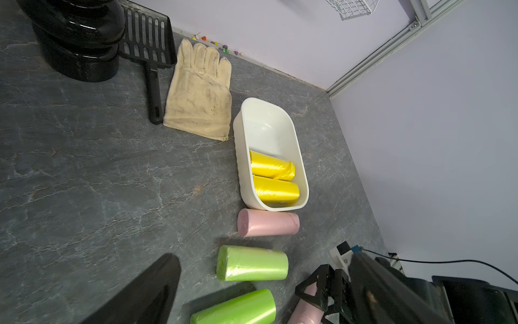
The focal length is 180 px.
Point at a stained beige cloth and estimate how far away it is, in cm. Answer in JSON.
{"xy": [198, 105], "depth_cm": 39.6}
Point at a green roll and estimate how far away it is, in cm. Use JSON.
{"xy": [245, 263], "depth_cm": 30.0}
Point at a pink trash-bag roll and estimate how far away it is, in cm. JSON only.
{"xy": [258, 223], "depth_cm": 33.9}
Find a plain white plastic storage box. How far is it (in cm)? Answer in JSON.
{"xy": [265, 134], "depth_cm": 49.8}
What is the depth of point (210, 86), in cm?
42.8
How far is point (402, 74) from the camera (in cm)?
69.3
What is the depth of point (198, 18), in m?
0.450
